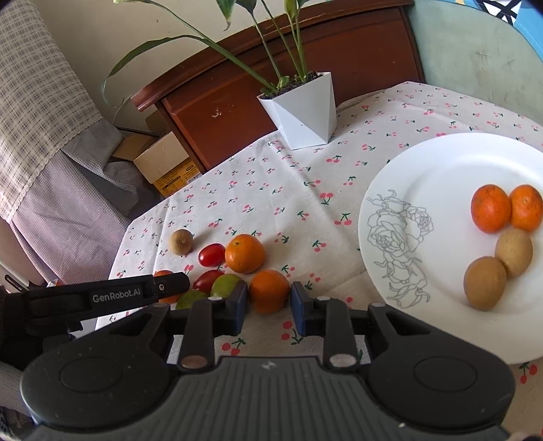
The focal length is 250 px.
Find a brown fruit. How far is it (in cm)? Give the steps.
Position in the image: (180, 242)
Endpoints: (180, 229), (180, 255)
Apparent size = 255 − 229 = 26 px
Physical size ≈ 2.7 cm
Depth = focal length × physical size / apparent size = 250 × 2.7 / 26 = 26.0 cm
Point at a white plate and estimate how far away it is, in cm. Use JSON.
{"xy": [419, 237], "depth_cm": 14.9}
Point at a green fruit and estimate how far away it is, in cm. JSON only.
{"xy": [225, 284], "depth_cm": 16.9}
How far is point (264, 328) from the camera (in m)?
0.161
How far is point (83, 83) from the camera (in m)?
0.551
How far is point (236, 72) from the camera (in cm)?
31.2
